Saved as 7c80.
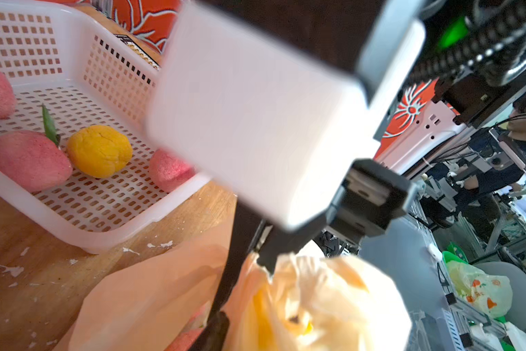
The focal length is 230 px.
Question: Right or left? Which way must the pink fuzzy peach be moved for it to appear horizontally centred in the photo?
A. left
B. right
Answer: B

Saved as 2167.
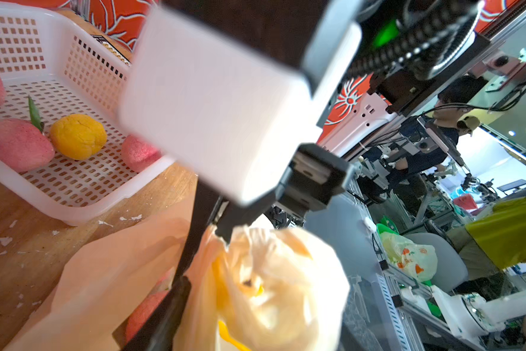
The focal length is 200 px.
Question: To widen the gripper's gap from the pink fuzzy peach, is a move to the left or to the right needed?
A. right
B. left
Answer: A

